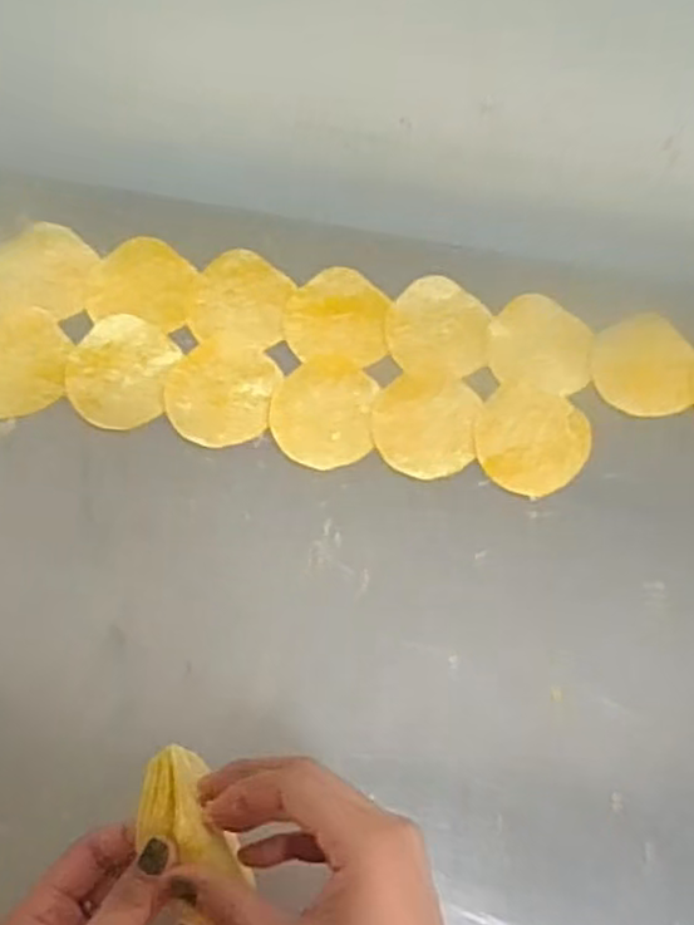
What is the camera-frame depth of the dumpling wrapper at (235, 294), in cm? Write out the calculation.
Edges: (253, 251), (231, 344)
Physical size across the line of sight ≈ 6.9 cm
Size in the image = √((253 − 231)² + (344 − 251)²) = 96 px
Focal length ≈ 910 px
Distance from the camera = focal length × physical size / size in the image = 910 × 6.9 / 96 = 65.4 cm
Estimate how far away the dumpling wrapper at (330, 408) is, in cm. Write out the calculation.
Edges: (323, 358), (324, 472)
Physical size across the line of sight ≈ 7.8 cm
Size in the image = √((324 − 323)² + (472 − 358)²) = 114 px
Distance from the camera = focal length × physical size / size in the image = 910 × 7.8 / 114 = 62.3 cm
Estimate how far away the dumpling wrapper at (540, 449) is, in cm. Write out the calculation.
Edges: (474, 441), (592, 441)
Physical size across the line of sight ≈ 8.2 cm
Size in the image = 592 − 474 = 118 px
Distance from the camera = focal length × physical size / size in the image = 910 × 8.2 / 118 = 63.2 cm
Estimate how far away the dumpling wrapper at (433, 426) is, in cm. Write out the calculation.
Edges: (371, 415), (480, 415)
Physical size across the line of sight ≈ 7.4 cm
Size in the image = 480 − 371 = 109 px
Distance from the camera = focal length × physical size / size in the image = 910 × 7.4 / 109 = 61.8 cm
